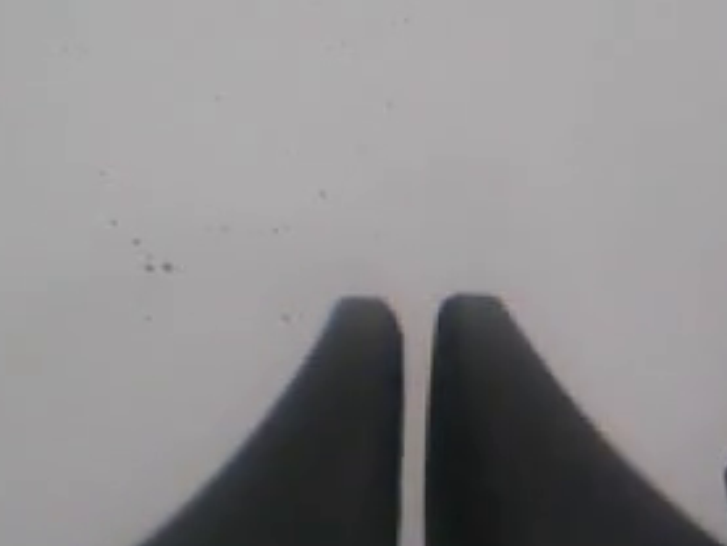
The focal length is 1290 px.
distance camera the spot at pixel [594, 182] About 74.0 centimetres.
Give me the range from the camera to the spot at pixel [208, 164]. About 69.5 centimetres.
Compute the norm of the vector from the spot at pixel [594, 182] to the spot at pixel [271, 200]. About 18.7 centimetres.
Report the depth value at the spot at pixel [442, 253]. About 72.9 centimetres.
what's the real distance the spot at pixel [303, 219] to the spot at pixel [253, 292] About 4.8 centimetres.
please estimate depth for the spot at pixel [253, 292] About 71.1 centimetres.
